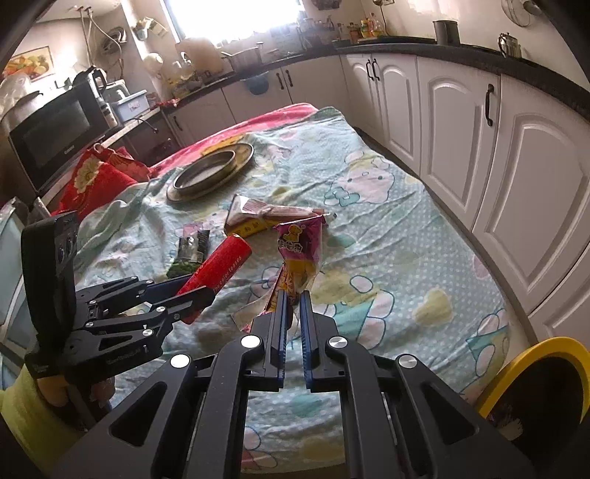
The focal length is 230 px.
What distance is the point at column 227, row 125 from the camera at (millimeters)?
1381 millimeters from the camera.
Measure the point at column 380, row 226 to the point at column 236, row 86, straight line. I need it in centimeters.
Roughly 148 centimeters in a straight line.
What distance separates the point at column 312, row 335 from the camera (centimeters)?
I'd estimate 8 centimeters.
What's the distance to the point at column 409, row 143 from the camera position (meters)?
0.92 meters or so.
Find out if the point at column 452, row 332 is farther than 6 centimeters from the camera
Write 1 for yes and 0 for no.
1
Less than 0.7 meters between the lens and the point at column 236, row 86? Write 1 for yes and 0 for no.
0
